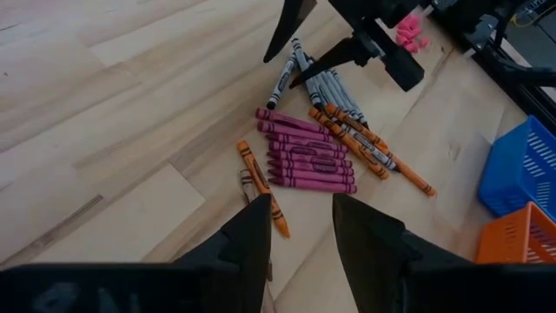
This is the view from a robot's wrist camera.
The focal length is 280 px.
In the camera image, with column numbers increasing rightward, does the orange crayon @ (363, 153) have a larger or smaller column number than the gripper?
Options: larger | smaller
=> larger
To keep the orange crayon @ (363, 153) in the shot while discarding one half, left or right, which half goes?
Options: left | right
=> left
